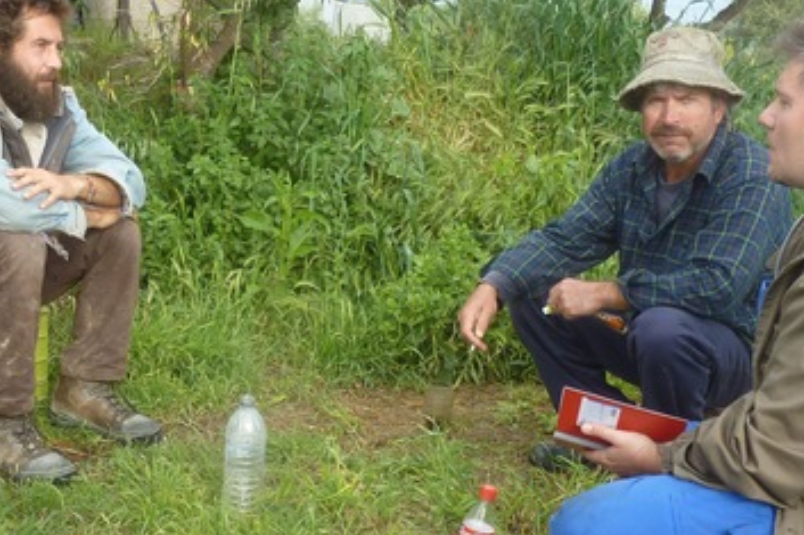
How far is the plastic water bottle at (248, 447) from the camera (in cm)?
398.2
